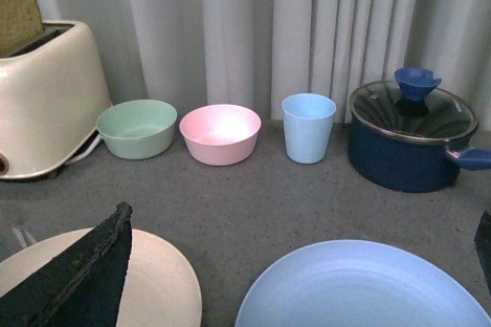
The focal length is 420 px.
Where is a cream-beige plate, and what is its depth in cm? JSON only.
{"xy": [152, 298], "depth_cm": 38.7}
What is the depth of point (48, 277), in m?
0.073
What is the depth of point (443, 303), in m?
0.387
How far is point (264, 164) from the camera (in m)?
0.596
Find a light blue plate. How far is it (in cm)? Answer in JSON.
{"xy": [371, 314], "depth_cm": 38.3}
